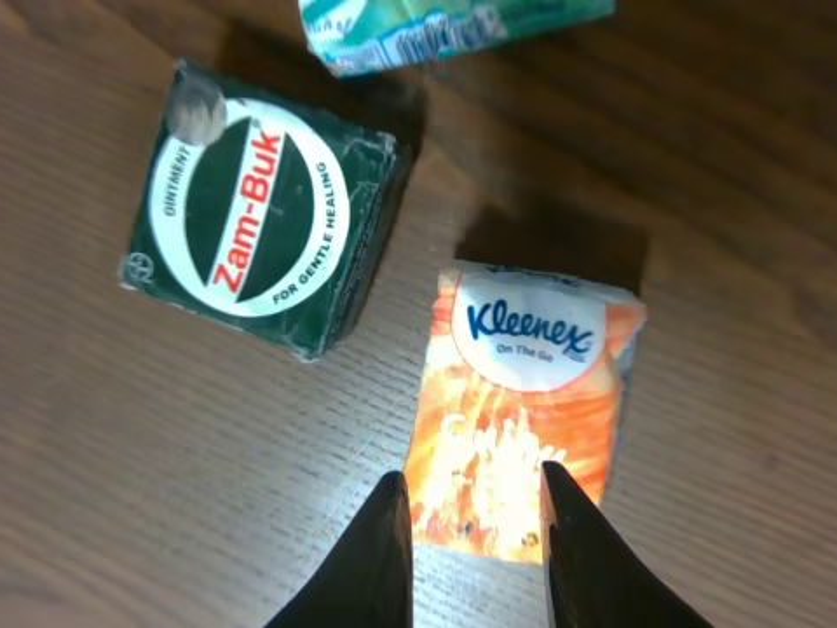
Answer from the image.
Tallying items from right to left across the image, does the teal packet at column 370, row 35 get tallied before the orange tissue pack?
no
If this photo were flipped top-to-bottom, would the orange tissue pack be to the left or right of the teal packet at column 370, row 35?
right
